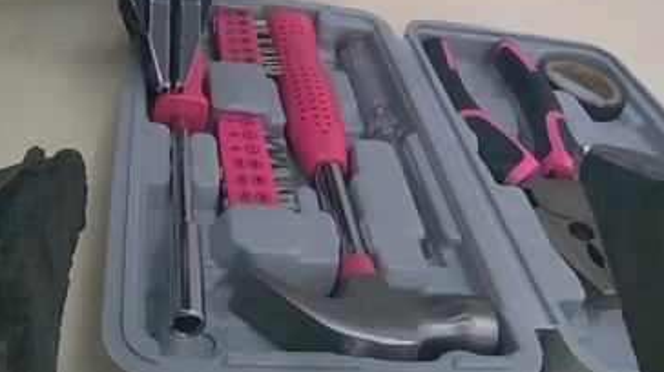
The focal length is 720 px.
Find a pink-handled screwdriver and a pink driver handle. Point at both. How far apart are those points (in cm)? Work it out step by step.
Pink-handled screwdriver: pixel (183, 110), depth ≈ 24.5 cm
Pink driver handle: pixel (316, 130), depth ≈ 25.5 cm
Offset across the image ≈ 4.6 cm
Depth offset = 25.5 - 24.5 = 1.0 cm
Total distance = √(offset across the image² + depth offset²) = √(4.6² + 1.0²) = 4.7 cm
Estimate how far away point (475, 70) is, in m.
0.34
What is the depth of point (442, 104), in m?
0.29
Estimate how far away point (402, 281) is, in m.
0.21
